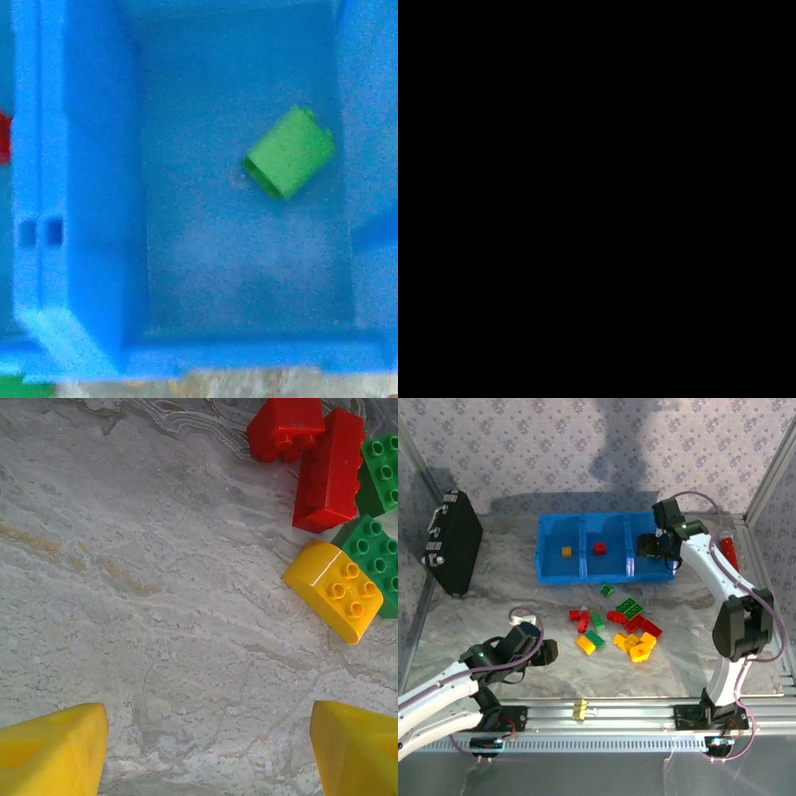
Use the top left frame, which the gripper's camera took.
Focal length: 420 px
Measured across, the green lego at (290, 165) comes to 5 cm.
